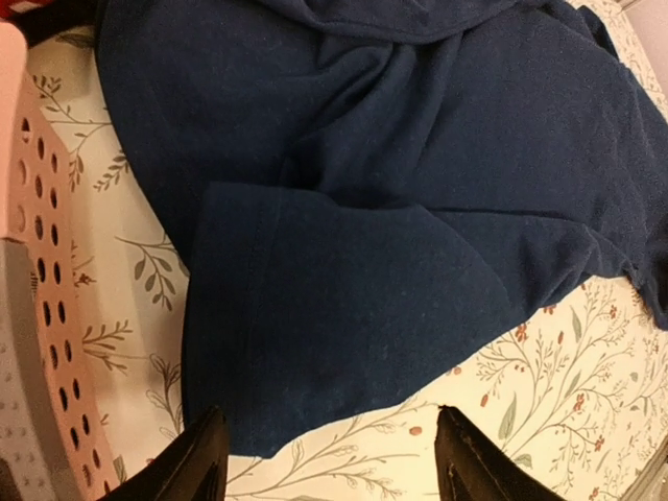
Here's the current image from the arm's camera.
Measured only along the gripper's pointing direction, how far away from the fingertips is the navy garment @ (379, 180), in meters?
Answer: 0.102 meters
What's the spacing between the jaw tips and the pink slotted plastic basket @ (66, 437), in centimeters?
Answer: 8.6 centimeters
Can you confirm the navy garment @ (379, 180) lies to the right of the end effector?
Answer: yes
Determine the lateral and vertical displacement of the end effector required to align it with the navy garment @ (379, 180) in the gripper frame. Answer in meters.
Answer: right: 0.022 meters, then up: 0.044 meters
